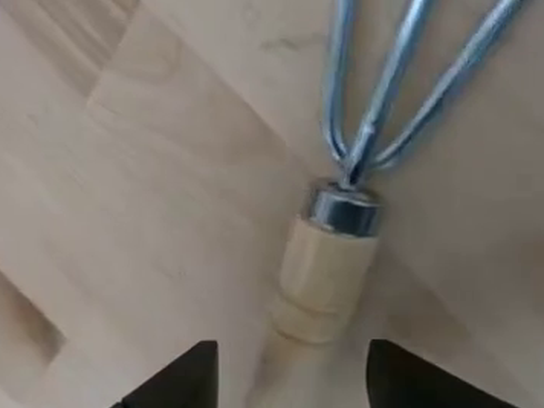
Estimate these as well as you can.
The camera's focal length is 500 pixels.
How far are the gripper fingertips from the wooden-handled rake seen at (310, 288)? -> 0.8 inches
